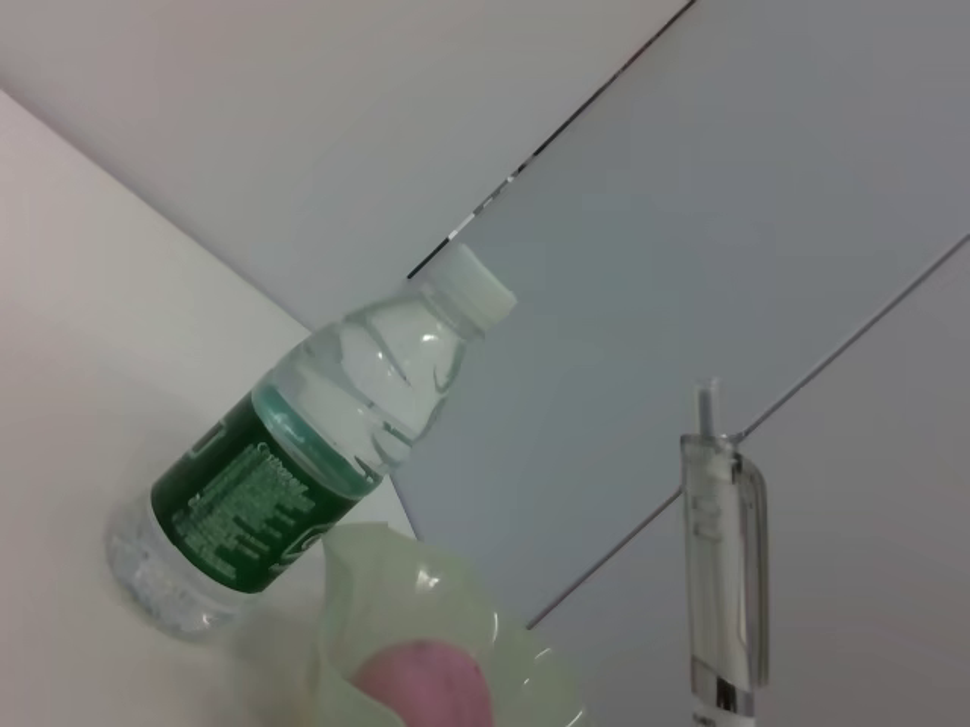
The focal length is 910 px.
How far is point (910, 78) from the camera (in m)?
0.597
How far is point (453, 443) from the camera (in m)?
0.679
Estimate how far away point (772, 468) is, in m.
0.498
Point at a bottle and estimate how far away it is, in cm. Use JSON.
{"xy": [341, 409], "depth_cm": 32.6}
